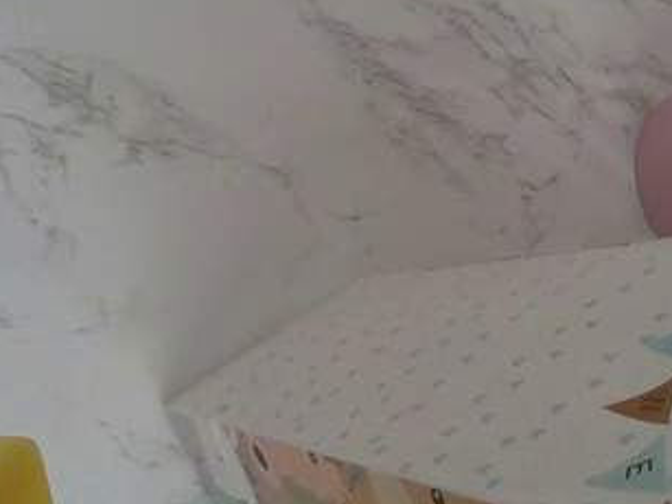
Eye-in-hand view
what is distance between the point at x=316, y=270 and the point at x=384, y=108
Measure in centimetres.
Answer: about 8.7 cm
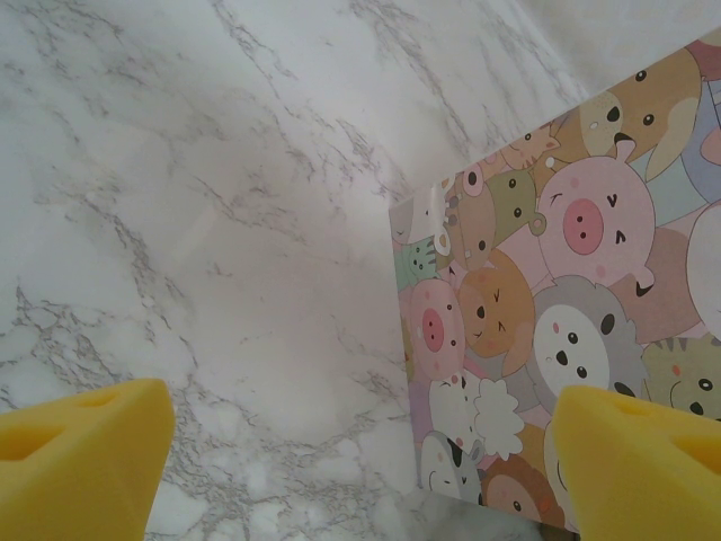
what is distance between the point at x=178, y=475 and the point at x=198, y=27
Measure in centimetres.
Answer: about 27.8 cm
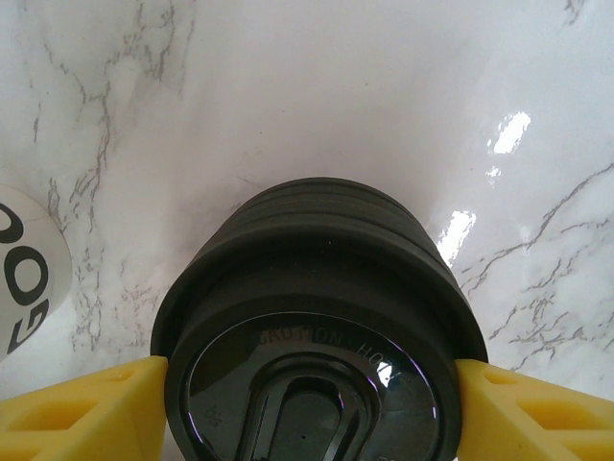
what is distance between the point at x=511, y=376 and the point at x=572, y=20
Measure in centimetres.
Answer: about 10.8 cm
